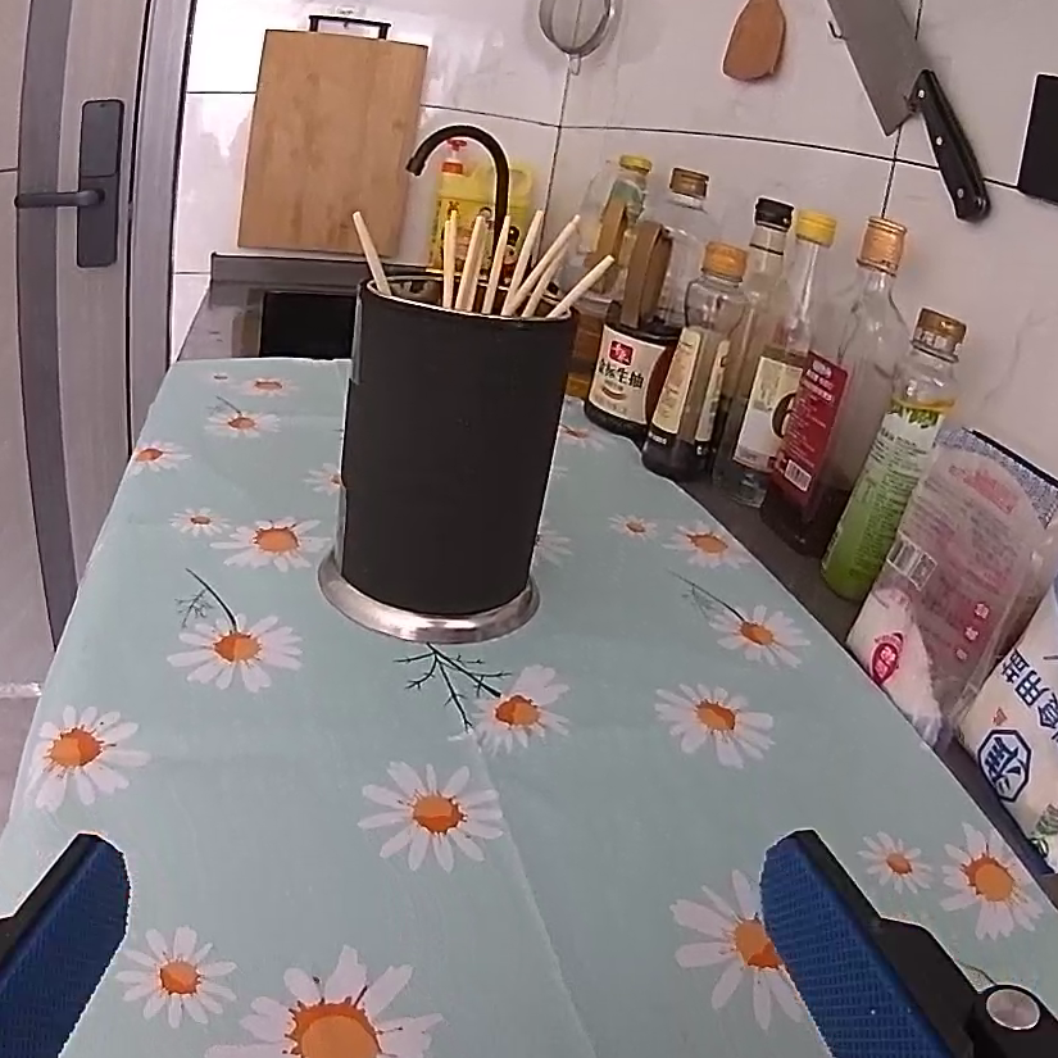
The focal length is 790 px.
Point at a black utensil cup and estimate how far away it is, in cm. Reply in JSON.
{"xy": [449, 396], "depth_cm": 33.7}
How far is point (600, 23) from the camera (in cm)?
87.4
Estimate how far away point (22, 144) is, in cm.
95.8
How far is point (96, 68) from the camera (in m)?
0.92
